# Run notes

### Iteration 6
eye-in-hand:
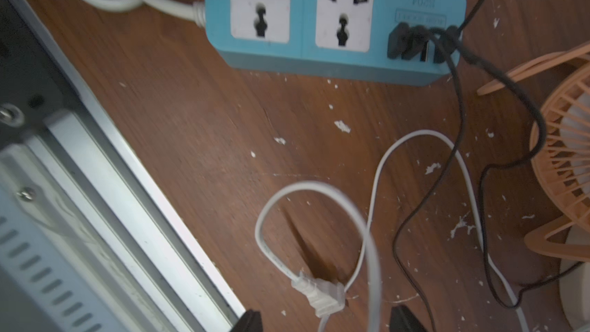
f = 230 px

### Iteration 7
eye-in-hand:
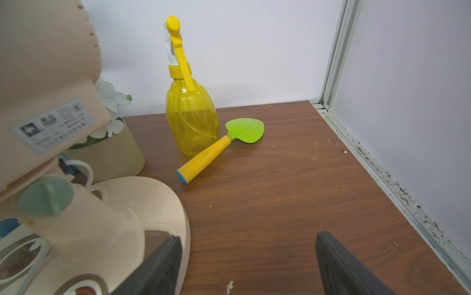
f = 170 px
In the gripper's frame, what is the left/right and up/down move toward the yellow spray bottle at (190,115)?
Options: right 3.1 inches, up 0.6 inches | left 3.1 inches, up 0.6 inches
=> left 3.1 inches, up 0.6 inches
